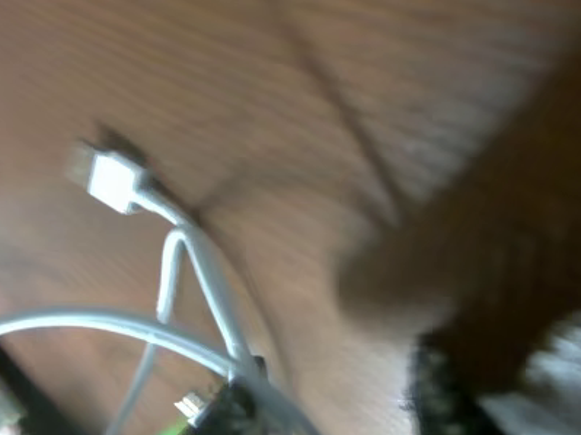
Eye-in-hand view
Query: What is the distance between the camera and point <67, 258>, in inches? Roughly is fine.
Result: 8 inches
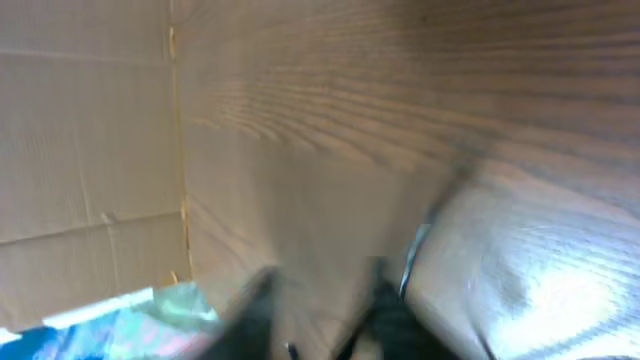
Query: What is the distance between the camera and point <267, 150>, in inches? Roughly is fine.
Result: 18 inches
